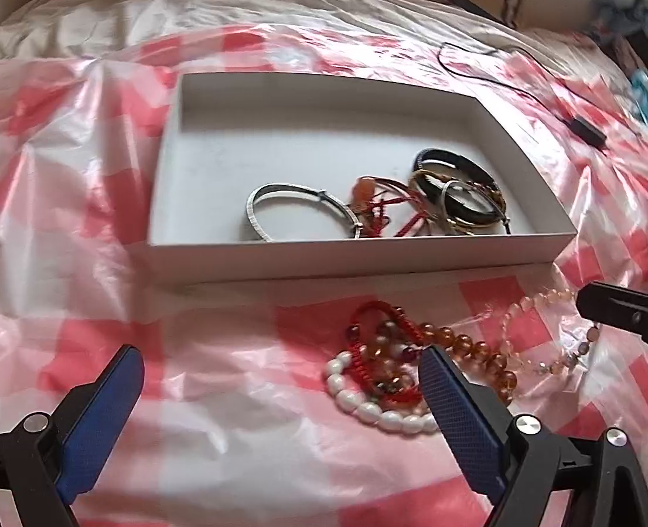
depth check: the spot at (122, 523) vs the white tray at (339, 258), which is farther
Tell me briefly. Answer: The white tray at (339, 258) is farther.
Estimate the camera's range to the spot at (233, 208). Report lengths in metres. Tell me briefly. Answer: It's roughly 0.218 m from the lens.
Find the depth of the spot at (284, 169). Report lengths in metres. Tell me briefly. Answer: Roughly 0.248 m from the viewpoint.
